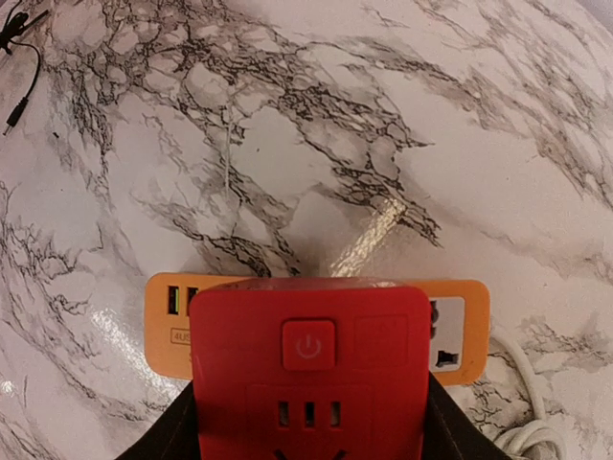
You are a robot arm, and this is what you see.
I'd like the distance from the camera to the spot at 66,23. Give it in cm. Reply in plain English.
Measured from the camera, the spot at 66,23 is 21.2 cm away.
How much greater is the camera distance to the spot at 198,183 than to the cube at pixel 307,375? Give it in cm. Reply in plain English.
Relative to the cube at pixel 307,375, the spot at 198,183 is further back by 10.7 cm.
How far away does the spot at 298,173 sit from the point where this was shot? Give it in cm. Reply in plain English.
The estimated depth of the spot at 298,173 from the camera is 17.6 cm.
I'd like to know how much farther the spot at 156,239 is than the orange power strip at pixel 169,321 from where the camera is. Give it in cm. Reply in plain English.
The distance from the camera to the spot at 156,239 exceeds that to the orange power strip at pixel 169,321 by 3.9 cm.
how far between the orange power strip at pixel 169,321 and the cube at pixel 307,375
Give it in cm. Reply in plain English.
A string stretched from the orange power strip at pixel 169,321 to the cube at pixel 307,375 would measure 8.7 cm.
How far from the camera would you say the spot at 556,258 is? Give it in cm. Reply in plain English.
In this image, the depth of the spot at 556,258 is roughly 16.1 cm.
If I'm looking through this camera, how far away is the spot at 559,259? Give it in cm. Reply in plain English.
From the lens, the spot at 559,259 is about 16.1 cm away.
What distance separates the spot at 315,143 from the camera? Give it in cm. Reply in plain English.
The distance between the lens and the spot at 315,143 is 17.9 cm.
